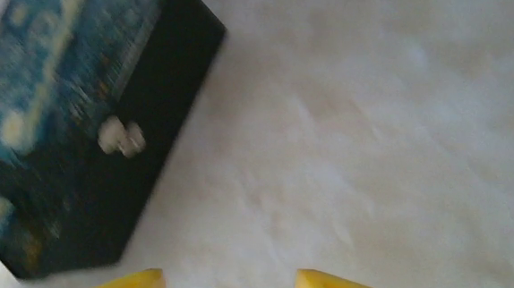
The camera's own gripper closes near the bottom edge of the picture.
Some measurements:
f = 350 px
Distance from the jaw tips to the dark box near (105, 45) along the approach axis? Spell it out.

Seven inches.

sideways and vertical correction to aim the gripper at the dark box near (105, 45)? Spell it out.

Three inches to the left / one inch up.

